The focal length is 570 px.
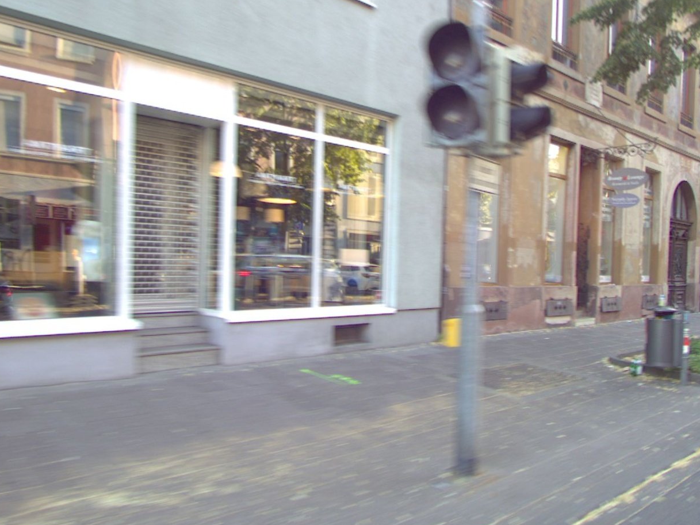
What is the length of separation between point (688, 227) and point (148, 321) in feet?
54.6

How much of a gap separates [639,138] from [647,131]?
1.26ft

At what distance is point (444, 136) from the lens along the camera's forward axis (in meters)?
3.90

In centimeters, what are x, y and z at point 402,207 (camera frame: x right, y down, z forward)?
(75, -78, 844)

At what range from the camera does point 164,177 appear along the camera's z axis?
21.7 ft

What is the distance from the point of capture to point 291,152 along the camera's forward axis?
37.4 feet

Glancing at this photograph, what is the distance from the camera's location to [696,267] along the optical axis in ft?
59.2

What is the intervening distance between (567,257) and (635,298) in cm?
335

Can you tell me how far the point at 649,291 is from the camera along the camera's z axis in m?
15.2

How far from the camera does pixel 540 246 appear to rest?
37.7 ft

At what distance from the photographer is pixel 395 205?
8.48 m

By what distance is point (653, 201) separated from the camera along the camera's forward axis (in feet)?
52.6

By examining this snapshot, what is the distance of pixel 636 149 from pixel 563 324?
517cm

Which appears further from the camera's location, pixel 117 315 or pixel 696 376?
pixel 696 376

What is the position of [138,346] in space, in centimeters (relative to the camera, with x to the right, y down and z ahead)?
(-231, 89, 610)

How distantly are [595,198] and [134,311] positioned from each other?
10395mm

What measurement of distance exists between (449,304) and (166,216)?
15.6ft

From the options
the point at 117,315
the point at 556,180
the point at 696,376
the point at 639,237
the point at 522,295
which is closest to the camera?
the point at 117,315

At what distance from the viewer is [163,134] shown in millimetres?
6670

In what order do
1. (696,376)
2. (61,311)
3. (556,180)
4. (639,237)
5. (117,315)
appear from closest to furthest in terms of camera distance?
(117,315)
(61,311)
(696,376)
(556,180)
(639,237)

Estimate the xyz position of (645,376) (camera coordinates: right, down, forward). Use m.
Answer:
(3.75, 1.41, 7.49)

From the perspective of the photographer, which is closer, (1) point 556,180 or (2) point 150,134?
(2) point 150,134

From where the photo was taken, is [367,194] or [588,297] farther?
[588,297]
